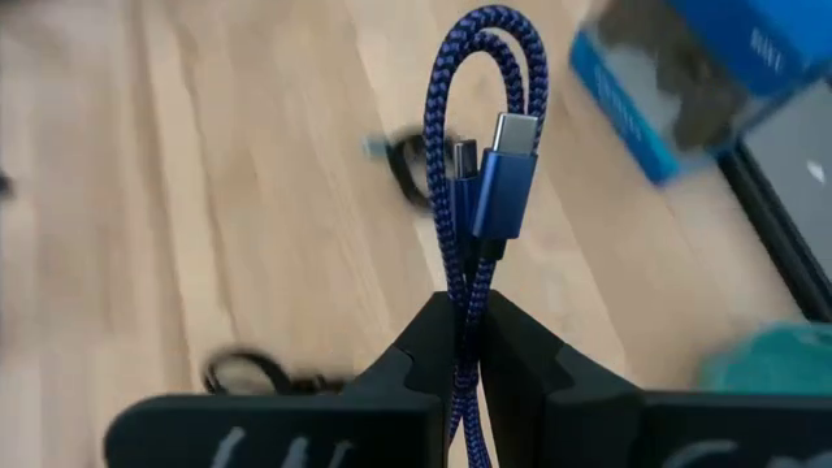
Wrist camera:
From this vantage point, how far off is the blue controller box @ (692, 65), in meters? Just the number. 0.310
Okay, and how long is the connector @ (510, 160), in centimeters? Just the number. 2.9
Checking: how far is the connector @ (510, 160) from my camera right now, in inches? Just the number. 3.2
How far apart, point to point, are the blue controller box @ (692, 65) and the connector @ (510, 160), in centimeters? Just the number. 31.6
